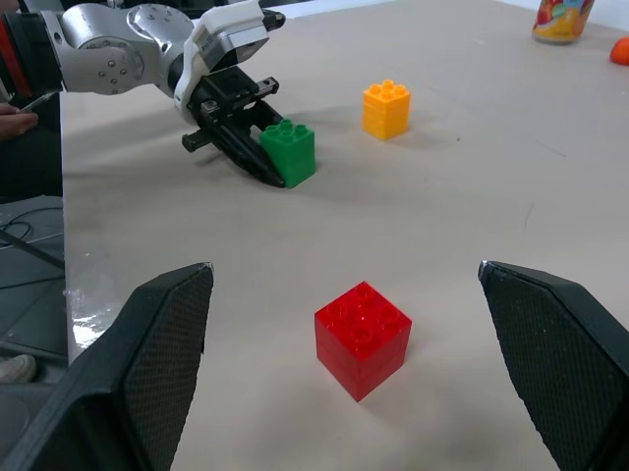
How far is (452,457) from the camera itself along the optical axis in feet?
0.49

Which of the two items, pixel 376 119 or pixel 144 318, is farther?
pixel 376 119

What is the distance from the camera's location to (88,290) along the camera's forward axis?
0.745ft

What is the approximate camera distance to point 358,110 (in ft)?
1.27

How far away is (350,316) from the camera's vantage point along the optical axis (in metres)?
0.16

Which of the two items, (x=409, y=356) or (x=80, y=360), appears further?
(x=409, y=356)

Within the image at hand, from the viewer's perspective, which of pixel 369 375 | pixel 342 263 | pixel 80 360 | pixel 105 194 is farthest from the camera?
pixel 105 194

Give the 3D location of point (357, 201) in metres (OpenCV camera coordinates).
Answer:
(0.033, -0.024, 0.279)

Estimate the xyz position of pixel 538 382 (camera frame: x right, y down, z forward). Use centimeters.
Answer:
(4.5, 2.9, 7.7)

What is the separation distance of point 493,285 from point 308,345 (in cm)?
11.9

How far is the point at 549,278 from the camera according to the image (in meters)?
0.08

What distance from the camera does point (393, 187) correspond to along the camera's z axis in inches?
11.40

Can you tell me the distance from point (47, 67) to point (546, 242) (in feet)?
1.18

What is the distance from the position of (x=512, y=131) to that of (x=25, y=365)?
1.21 metres

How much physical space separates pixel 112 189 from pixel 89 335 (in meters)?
0.14

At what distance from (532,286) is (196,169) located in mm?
288

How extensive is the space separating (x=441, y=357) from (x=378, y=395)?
3.6cm

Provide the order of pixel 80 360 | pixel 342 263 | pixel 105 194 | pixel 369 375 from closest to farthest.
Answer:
pixel 80 360
pixel 369 375
pixel 342 263
pixel 105 194

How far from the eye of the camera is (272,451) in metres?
0.16

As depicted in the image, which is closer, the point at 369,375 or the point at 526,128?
the point at 369,375

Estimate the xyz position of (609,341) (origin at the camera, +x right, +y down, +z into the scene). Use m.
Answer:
(0.048, 0.017, 0.062)

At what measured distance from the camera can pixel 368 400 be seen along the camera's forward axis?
172mm

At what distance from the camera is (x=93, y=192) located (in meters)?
0.30
